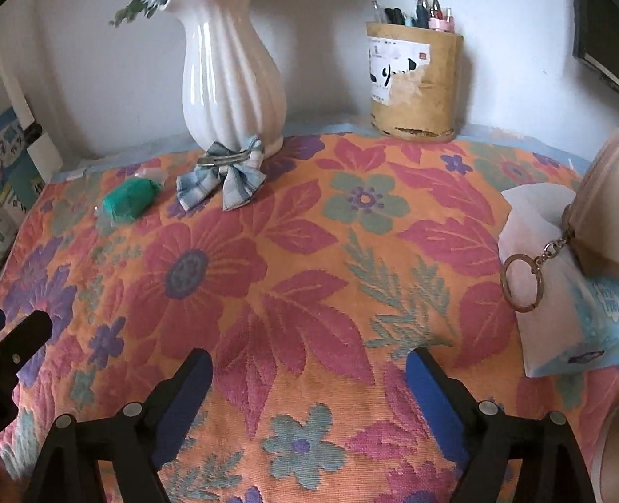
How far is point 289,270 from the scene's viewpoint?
153 millimetres

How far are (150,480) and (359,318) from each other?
112 millimetres

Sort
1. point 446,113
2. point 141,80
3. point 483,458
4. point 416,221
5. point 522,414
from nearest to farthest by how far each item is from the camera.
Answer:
point 483,458 → point 522,414 → point 416,221 → point 446,113 → point 141,80

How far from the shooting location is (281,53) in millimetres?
255

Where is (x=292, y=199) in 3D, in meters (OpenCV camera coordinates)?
(-0.012, -0.037, 0.194)

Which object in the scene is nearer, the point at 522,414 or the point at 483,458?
the point at 483,458

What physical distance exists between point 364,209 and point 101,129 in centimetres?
42.7

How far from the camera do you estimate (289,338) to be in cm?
12.6

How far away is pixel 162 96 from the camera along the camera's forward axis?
0.289 meters

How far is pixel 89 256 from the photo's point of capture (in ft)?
0.605

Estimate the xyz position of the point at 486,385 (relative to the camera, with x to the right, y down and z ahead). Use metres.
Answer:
(0.084, 0.060, 0.098)

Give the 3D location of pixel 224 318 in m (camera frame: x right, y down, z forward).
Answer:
(-0.044, 0.035, 0.136)

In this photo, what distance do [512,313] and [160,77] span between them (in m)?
0.431

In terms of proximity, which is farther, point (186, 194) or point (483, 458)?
point (186, 194)

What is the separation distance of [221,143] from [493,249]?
0.717 feet

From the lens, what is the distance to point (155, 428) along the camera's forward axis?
5.7cm

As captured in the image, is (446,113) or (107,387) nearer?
(107,387)

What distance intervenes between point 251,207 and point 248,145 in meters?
0.057

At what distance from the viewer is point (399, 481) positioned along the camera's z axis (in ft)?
0.252

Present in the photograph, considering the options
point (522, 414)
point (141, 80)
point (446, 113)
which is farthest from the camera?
point (141, 80)

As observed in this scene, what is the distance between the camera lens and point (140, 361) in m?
0.122

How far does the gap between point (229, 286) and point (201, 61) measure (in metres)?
0.174

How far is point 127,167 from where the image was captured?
0.278 metres
